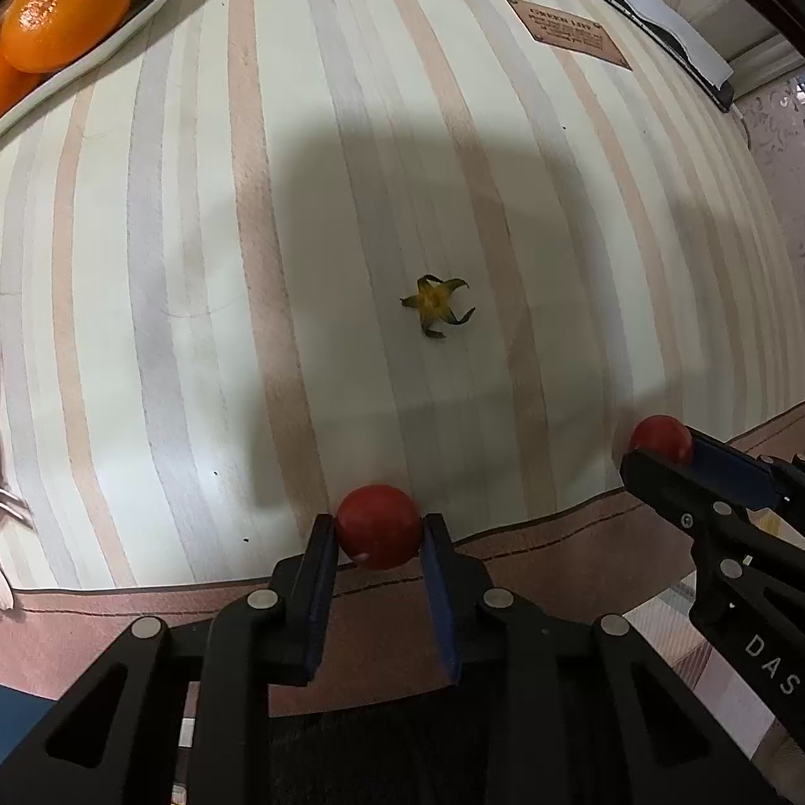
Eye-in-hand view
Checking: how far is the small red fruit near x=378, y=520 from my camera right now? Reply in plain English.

About 11 centimeters from the camera.

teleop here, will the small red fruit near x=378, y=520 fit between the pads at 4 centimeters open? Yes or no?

yes

